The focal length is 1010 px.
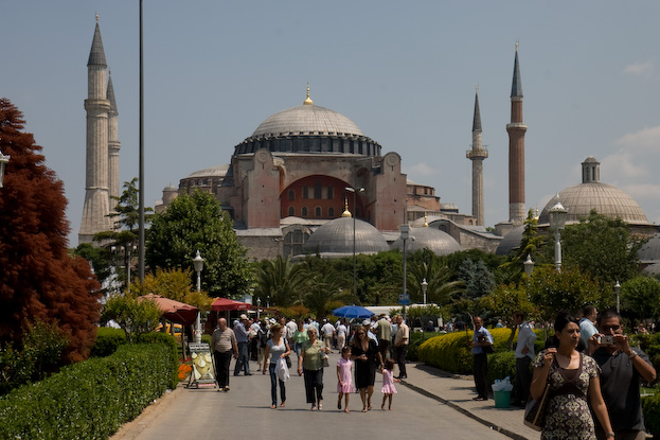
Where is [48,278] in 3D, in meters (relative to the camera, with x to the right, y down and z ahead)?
(-4.03, 0.83, 14.55)

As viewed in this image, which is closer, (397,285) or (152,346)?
(152,346)

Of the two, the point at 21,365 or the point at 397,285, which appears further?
the point at 397,285

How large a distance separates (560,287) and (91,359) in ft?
23.8

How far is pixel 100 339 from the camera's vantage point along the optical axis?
19.2 m

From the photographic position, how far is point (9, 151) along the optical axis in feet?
48.7

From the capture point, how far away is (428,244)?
257ft

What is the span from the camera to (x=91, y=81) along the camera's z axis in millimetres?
68222

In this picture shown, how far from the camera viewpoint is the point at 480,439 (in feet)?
34.1

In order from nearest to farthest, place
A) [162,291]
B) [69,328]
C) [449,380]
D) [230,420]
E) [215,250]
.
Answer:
[230,420], [69,328], [449,380], [162,291], [215,250]

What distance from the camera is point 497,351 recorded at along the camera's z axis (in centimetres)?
1752

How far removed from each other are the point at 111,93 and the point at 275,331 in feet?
223

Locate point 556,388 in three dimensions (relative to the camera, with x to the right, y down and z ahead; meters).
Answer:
(1.28, 0.95, 5.70)

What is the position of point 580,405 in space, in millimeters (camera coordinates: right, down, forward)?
(1404, 1041, 5685)

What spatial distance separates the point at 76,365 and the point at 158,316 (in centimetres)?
738

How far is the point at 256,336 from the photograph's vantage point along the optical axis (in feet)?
88.7

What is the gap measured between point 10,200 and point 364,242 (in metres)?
62.4

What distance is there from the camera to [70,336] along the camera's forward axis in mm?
14425

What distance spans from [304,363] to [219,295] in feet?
72.6

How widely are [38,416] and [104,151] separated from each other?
214 feet

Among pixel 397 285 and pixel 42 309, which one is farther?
pixel 397 285

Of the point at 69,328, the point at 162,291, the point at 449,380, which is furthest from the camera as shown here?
the point at 162,291

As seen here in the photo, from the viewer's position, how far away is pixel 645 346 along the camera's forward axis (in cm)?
1555
